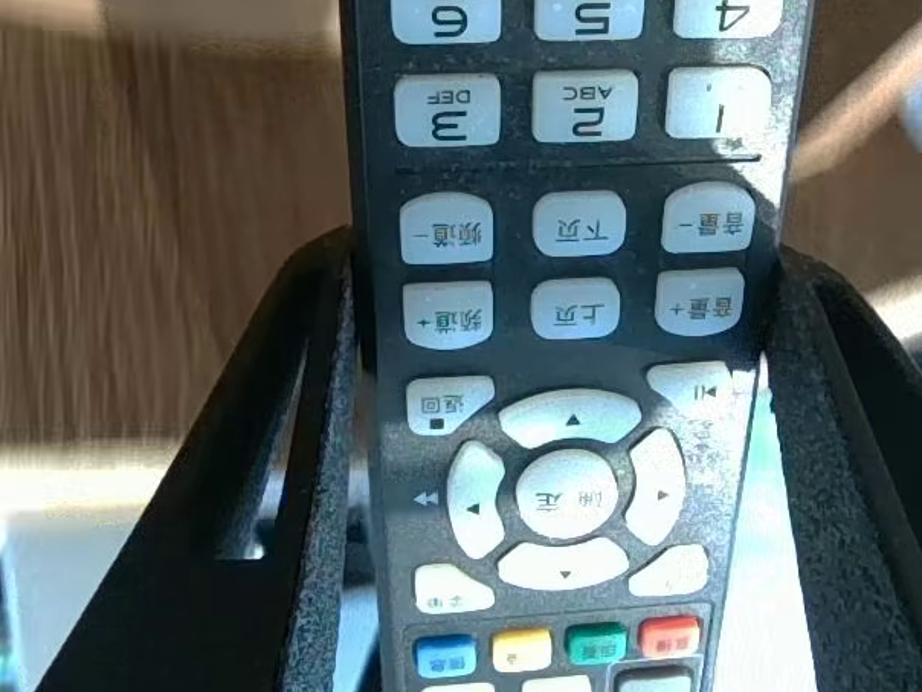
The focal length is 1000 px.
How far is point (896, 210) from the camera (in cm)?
21.2
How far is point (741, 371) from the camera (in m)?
0.130
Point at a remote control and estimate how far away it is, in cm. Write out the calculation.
Position in the image: (576, 135)
Opposite edges: (359, 284), (771, 284)
Span in pixels = 771 - 359 = 412 px
True span ≈ 5.2 cm
Depth = focal length * true span / span in pixels = 1000 * 5.2 / 412 = 12.6 cm
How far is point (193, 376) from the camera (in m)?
0.181
